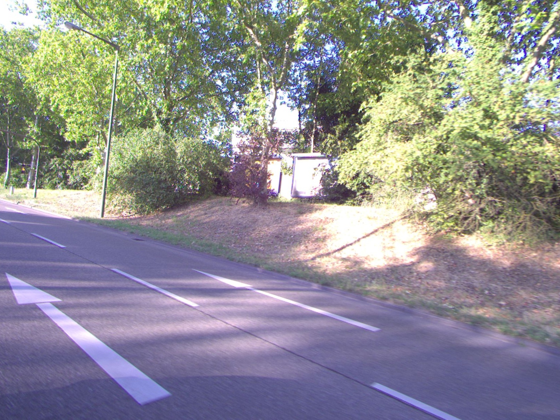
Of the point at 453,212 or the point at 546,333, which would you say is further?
the point at 453,212

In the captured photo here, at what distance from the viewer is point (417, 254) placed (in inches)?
421

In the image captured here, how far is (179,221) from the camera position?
18589 mm

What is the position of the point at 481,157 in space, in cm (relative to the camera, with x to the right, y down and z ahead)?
(495, -123, 853)

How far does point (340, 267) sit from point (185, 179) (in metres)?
13.3

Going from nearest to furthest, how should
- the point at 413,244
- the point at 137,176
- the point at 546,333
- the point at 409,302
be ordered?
1. the point at 546,333
2. the point at 409,302
3. the point at 413,244
4. the point at 137,176

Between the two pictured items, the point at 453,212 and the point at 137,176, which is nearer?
the point at 453,212

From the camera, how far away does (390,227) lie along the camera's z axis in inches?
518

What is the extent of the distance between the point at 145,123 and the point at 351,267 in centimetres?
3207

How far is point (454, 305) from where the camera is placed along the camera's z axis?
7540 mm

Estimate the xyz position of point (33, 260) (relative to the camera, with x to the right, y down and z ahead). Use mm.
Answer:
(-5174, 1024, 7203)

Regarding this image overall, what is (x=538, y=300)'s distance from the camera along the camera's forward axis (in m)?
7.74

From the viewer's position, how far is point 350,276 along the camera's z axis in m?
9.51

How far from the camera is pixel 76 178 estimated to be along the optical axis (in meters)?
42.8

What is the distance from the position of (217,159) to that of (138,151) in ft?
17.6

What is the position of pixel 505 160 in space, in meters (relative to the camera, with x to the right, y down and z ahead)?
(5.78, -1.22, 8.93)

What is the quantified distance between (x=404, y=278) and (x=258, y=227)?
25.2 ft

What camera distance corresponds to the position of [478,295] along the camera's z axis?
8.07 metres

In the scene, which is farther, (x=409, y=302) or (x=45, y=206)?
(x=45, y=206)

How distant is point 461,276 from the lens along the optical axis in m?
9.18

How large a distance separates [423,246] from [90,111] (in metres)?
27.2

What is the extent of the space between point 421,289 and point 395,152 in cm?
365

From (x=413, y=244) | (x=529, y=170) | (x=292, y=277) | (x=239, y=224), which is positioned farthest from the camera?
(x=239, y=224)
